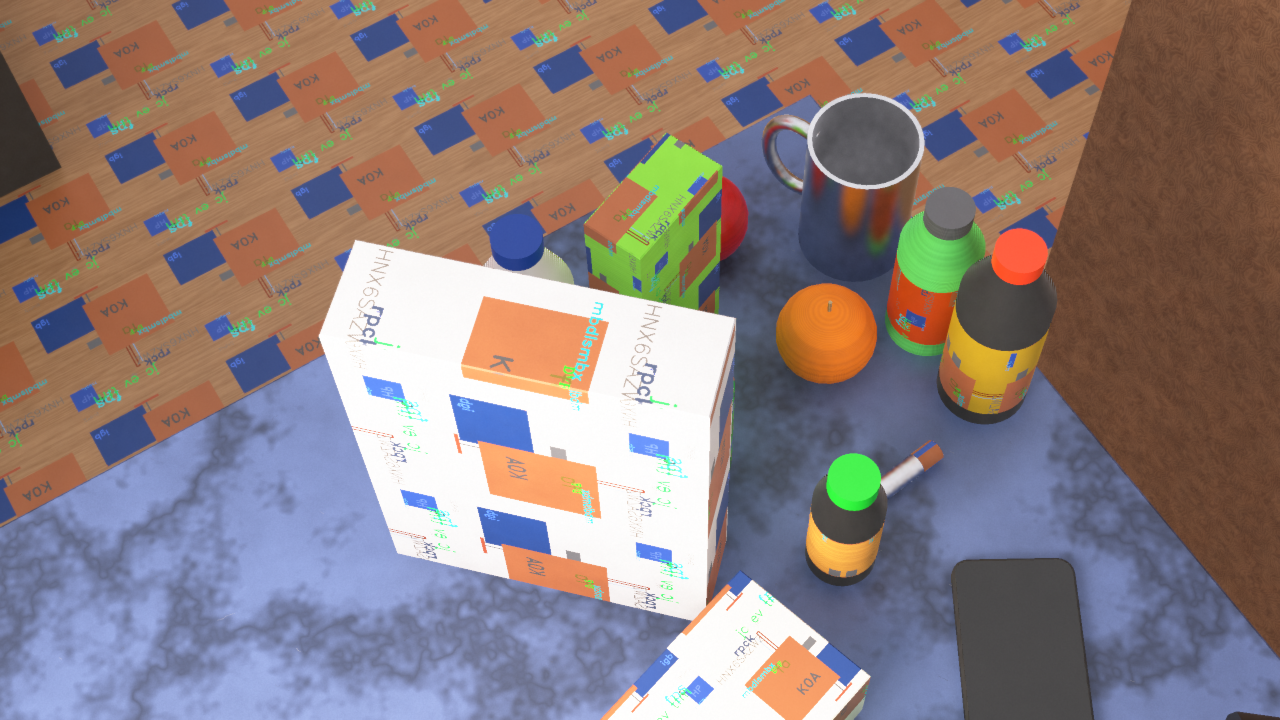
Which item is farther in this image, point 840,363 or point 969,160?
point 969,160

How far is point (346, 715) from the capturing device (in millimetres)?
1108

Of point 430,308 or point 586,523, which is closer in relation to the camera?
point 430,308

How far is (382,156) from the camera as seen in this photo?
2.426 meters

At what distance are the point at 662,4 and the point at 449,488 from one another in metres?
1.599

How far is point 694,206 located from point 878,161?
0.678ft

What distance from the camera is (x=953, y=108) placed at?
2.441 metres

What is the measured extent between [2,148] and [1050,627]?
65.65 inches

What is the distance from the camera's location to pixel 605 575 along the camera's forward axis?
110.0 centimetres

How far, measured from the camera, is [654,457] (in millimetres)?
938

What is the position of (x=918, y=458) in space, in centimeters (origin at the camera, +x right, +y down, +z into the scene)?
(17.5, 6.2, 116.4)

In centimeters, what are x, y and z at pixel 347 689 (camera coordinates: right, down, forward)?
(-17.6, 19.8, 111.6)

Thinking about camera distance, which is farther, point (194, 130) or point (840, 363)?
point (194, 130)

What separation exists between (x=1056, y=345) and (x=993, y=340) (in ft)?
2.897

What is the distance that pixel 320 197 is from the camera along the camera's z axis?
2398 mm

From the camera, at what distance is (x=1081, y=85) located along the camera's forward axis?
8.049 ft

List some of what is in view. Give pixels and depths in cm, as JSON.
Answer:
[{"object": "box", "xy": [539, 425], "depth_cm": 93.9}]

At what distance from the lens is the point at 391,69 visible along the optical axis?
249.3cm
